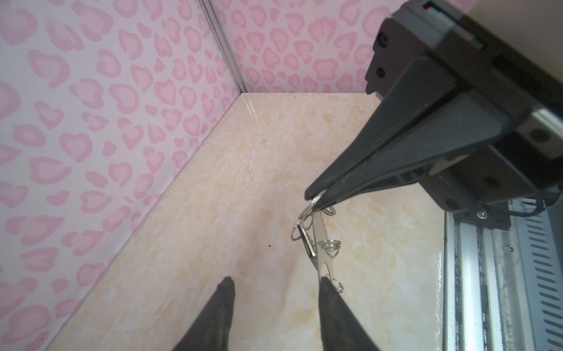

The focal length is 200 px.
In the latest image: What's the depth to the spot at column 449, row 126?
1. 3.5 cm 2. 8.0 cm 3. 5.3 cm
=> 2. 8.0 cm
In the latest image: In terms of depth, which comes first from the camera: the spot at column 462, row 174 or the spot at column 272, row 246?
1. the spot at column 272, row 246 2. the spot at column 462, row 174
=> 2. the spot at column 462, row 174
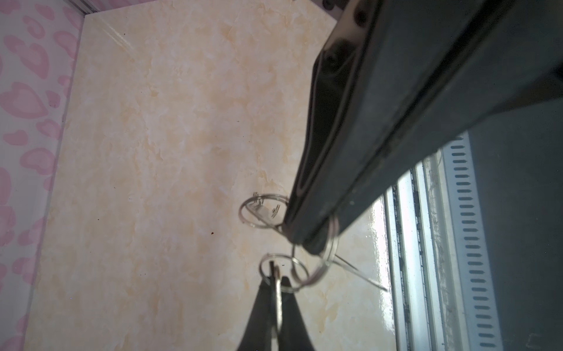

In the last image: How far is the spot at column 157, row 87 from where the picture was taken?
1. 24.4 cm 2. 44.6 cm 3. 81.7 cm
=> 2. 44.6 cm
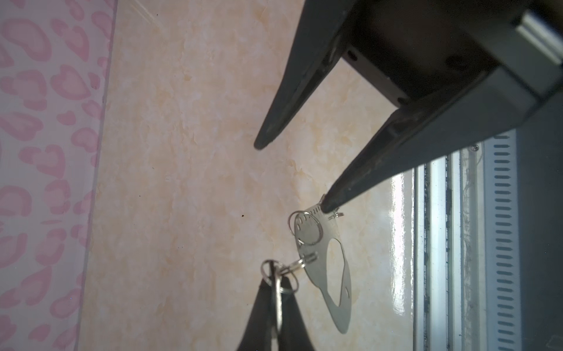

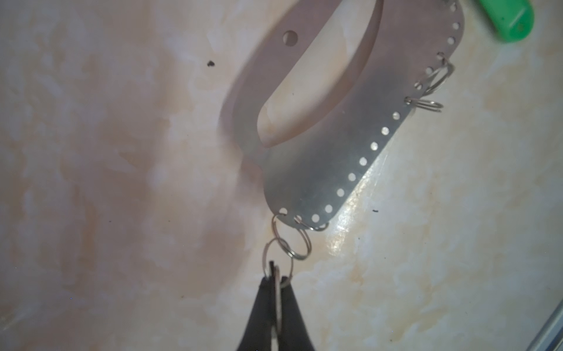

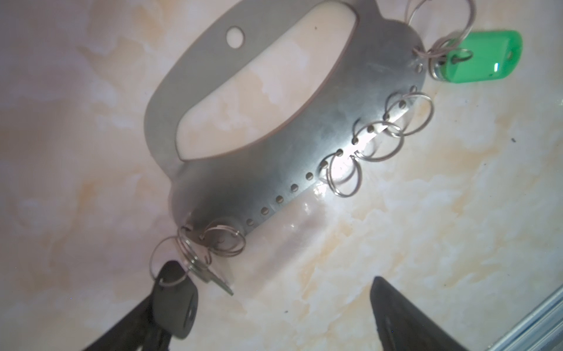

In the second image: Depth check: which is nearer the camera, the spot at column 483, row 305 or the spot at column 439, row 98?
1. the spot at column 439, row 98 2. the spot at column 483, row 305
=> 1. the spot at column 439, row 98
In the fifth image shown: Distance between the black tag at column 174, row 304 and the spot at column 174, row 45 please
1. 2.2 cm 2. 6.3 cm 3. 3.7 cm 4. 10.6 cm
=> 4. 10.6 cm
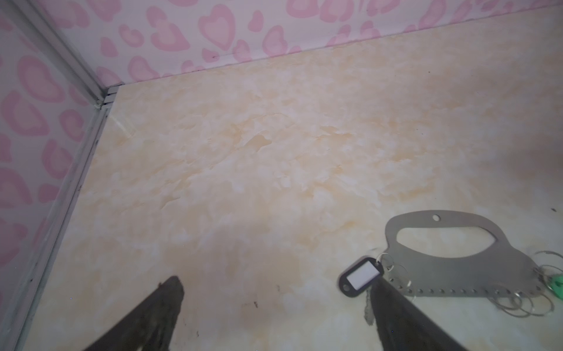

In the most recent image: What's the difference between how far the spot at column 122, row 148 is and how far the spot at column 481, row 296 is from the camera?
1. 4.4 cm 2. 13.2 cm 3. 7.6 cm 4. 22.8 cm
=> 2. 13.2 cm
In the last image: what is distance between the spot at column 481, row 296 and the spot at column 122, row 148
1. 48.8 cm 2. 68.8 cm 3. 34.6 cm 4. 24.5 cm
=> 1. 48.8 cm
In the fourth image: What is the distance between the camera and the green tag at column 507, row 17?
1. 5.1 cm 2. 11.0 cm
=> 2. 11.0 cm
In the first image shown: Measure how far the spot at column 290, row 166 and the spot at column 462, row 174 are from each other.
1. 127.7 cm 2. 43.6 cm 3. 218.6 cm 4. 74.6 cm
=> 2. 43.6 cm
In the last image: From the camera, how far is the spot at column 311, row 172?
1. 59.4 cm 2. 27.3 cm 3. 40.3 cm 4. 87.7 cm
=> 2. 27.3 cm
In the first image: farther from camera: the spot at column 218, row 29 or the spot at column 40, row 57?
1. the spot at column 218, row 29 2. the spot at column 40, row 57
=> 1. the spot at column 218, row 29
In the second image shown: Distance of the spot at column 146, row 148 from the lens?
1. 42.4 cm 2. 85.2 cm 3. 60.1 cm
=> 1. 42.4 cm
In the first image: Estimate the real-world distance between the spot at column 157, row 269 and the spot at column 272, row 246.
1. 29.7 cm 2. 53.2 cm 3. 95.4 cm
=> 1. 29.7 cm
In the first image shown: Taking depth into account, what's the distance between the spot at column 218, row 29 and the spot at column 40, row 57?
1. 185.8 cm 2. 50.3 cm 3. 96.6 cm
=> 2. 50.3 cm
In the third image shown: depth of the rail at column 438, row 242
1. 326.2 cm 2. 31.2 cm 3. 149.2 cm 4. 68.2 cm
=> 2. 31.2 cm
